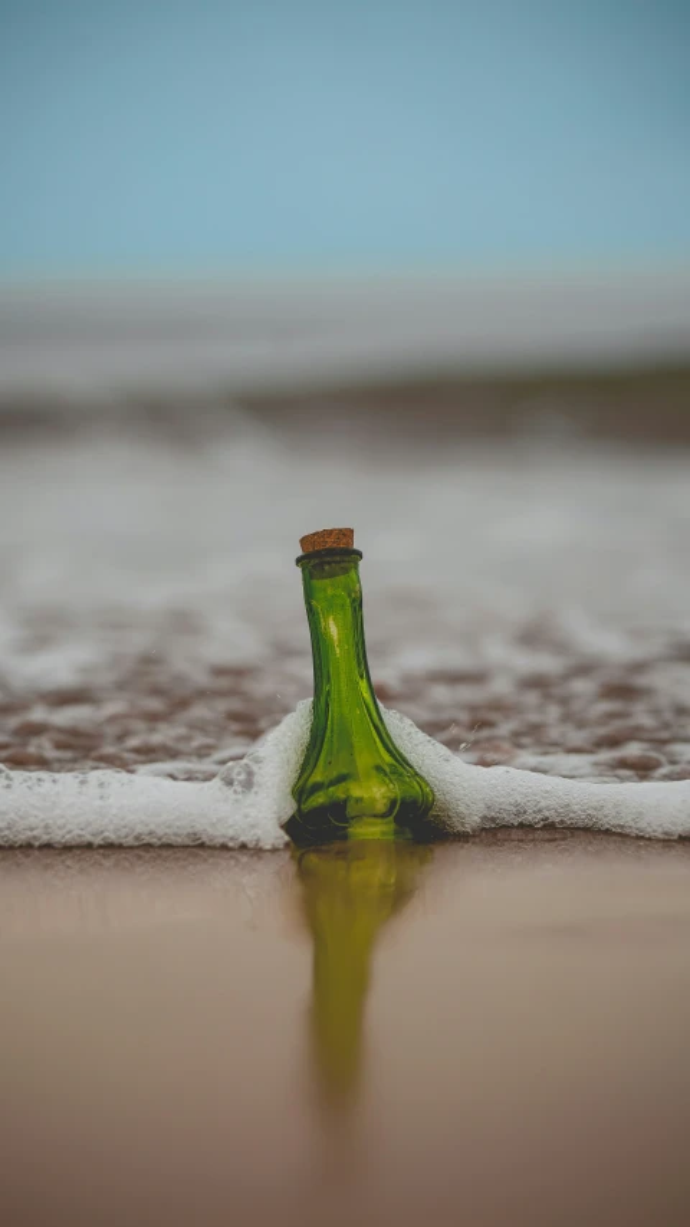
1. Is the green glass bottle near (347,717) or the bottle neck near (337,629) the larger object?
the green glass bottle
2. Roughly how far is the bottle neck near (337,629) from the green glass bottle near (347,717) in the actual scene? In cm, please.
5 centimeters
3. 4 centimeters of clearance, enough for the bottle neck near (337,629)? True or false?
true
